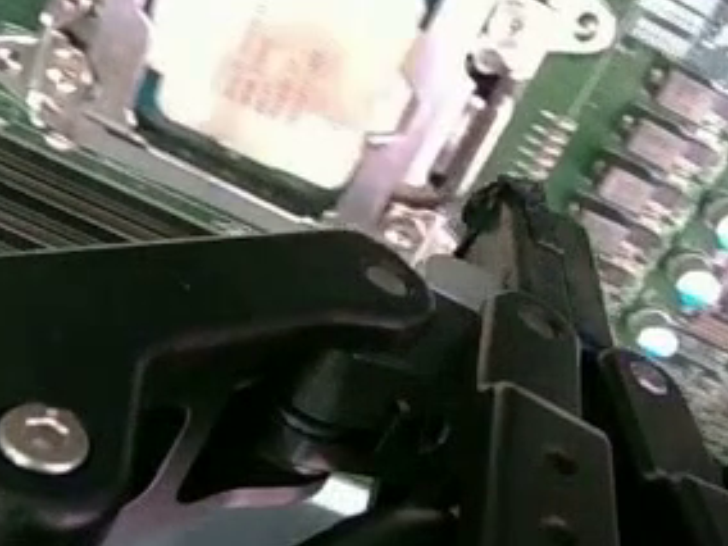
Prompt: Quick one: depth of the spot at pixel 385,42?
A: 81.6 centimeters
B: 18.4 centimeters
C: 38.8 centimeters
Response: B

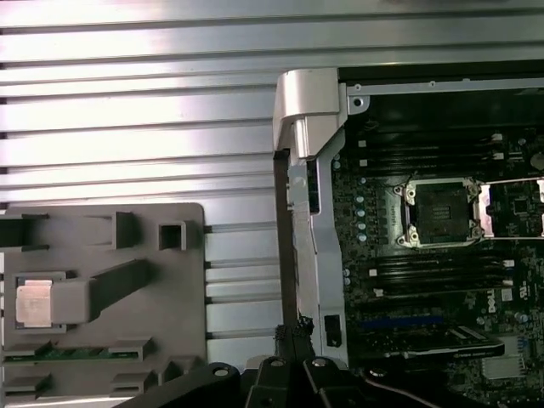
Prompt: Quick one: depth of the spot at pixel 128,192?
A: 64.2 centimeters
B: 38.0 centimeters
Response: B

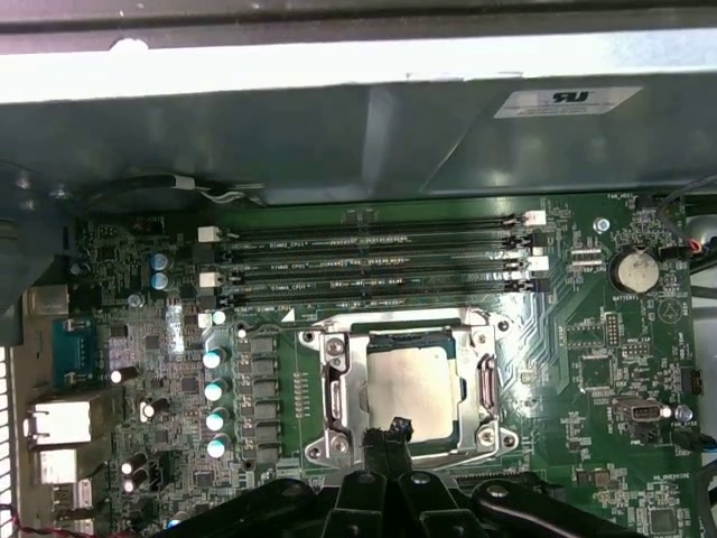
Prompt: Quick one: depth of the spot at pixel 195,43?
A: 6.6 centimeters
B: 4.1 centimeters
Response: A

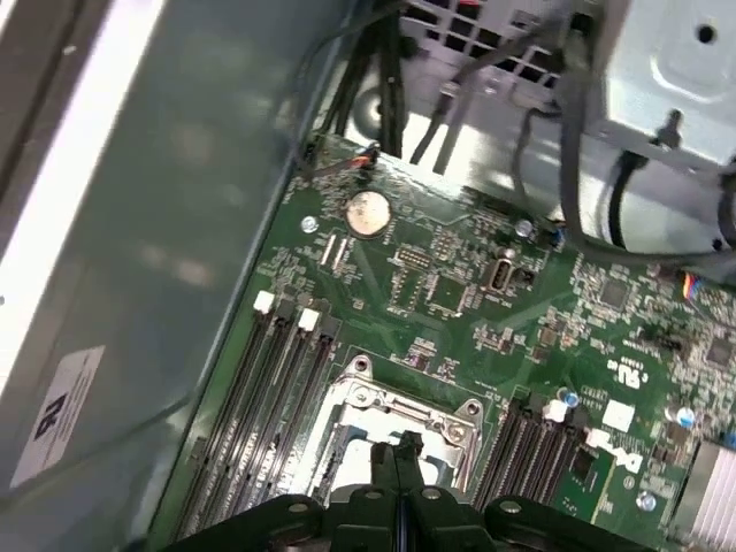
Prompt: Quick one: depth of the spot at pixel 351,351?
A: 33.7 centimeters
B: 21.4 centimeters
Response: B

